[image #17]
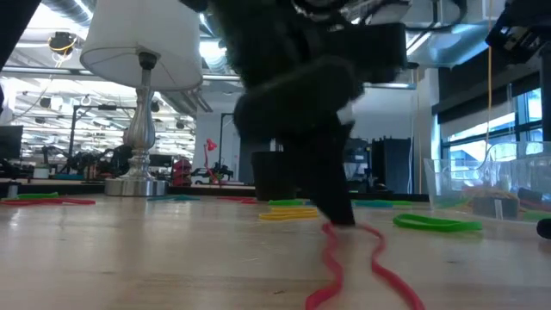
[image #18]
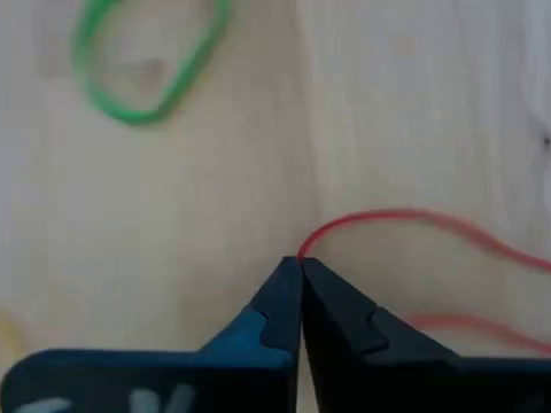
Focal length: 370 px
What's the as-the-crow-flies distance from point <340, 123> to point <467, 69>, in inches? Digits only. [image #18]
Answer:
1.6
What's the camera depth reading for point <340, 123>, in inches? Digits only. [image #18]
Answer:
4.7
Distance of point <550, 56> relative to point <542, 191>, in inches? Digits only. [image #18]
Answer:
1.6
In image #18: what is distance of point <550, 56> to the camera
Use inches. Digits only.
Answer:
4.5
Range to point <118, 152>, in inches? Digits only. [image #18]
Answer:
5.0
